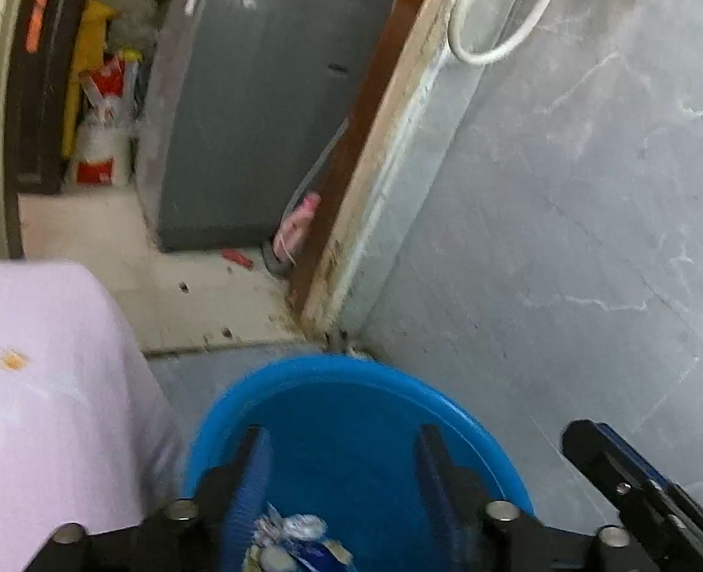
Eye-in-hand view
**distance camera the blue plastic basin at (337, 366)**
333mm

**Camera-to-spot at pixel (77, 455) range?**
109mm

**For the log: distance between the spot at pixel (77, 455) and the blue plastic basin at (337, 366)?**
241mm

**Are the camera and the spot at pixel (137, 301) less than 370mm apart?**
no

